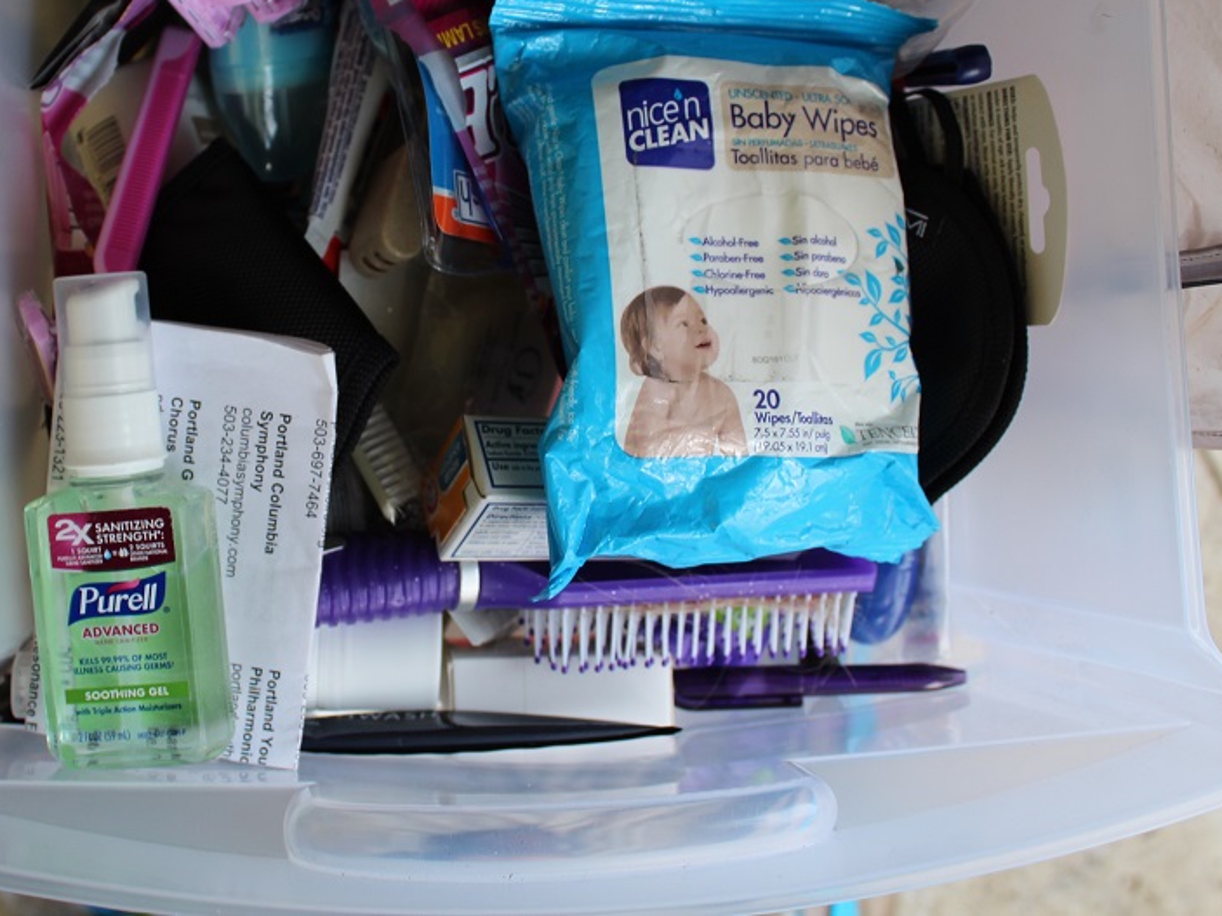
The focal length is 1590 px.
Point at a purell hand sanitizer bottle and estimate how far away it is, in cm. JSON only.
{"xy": [122, 555], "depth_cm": 39.0}
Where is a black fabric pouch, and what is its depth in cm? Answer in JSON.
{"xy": [958, 301], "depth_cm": 43.0}
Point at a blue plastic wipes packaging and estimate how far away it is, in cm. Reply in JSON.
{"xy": [717, 268], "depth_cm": 39.9}
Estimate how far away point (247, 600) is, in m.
0.416
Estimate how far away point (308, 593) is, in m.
0.416
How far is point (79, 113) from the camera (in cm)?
45.2
